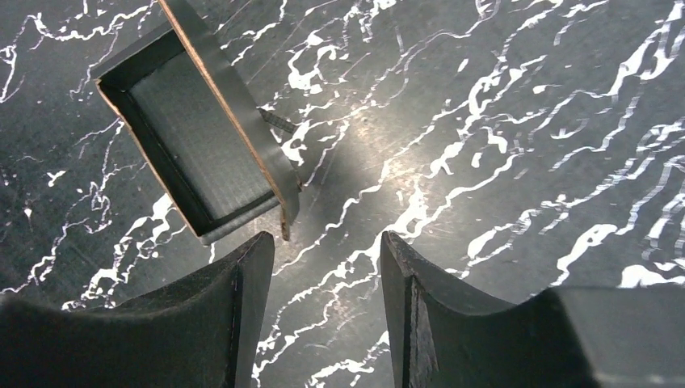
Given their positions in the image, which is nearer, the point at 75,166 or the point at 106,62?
the point at 106,62

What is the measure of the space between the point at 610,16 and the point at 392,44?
0.158 meters

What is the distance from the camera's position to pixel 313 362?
281 millimetres

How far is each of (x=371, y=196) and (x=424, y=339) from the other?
0.638ft

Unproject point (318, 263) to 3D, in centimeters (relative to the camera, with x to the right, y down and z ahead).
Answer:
(-1.9, 5.0, 27.0)

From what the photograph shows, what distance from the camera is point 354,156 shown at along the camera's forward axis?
0.851 ft

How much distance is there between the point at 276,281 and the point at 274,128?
116 millimetres

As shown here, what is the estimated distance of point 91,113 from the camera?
9.90 inches

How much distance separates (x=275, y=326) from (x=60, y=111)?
22.4cm

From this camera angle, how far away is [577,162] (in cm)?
26.3

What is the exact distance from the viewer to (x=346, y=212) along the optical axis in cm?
26.5

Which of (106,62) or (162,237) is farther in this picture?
(162,237)

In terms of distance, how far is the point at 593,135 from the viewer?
10.26 inches

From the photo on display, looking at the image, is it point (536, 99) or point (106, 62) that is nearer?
point (106, 62)

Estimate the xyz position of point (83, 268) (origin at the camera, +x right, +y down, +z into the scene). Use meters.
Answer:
(-0.200, 0.055, 0.267)

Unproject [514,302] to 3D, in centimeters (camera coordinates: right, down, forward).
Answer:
(13.6, 8.4, 27.7)

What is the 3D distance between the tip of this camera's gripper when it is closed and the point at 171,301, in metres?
0.080

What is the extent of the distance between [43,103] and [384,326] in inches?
11.94

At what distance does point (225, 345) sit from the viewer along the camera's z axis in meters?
0.086

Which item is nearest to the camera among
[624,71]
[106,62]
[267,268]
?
[267,268]

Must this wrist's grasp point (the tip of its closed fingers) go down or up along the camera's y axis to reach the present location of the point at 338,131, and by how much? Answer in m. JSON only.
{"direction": "up", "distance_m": 0.066}

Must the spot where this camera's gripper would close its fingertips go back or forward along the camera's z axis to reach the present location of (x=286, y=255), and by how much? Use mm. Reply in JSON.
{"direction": "forward", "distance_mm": 119}

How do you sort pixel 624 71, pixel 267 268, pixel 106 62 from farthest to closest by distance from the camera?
pixel 624 71
pixel 106 62
pixel 267 268

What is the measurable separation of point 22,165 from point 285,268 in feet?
0.684

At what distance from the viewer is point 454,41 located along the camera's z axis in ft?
0.820

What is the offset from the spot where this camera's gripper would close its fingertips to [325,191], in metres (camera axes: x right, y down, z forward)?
(-0.005, -0.022, 0.113)

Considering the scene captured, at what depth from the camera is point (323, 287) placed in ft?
0.895
